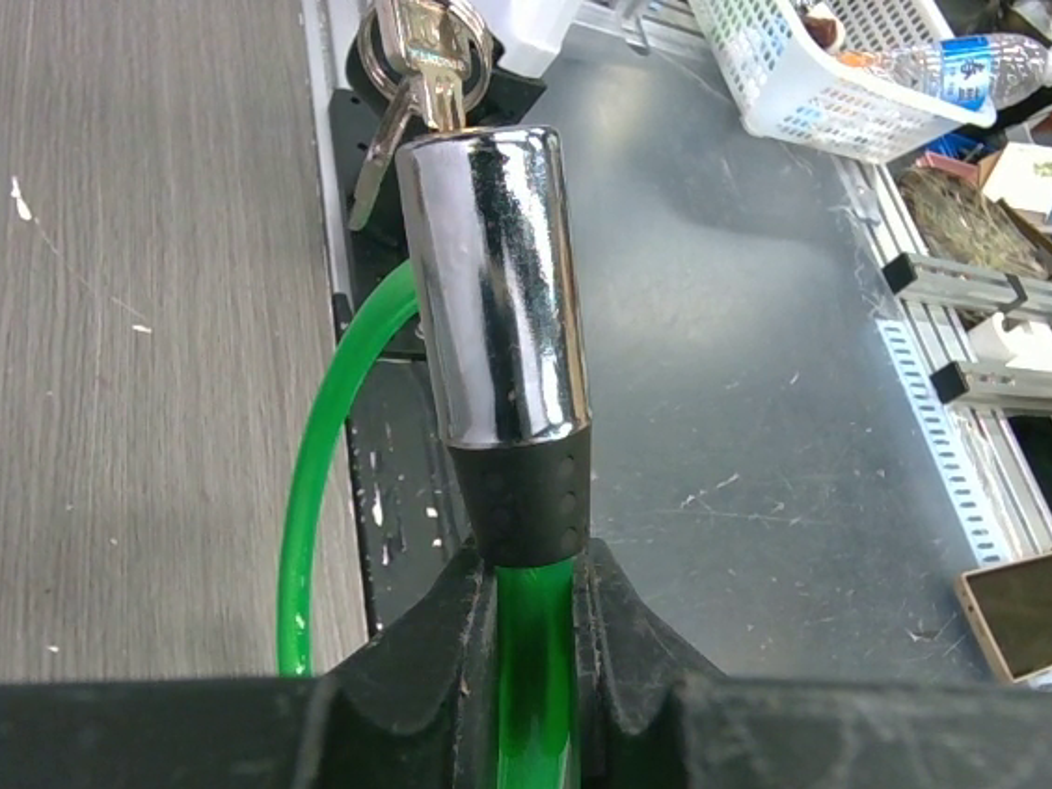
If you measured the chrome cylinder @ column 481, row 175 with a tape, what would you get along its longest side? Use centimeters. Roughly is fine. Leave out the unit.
4
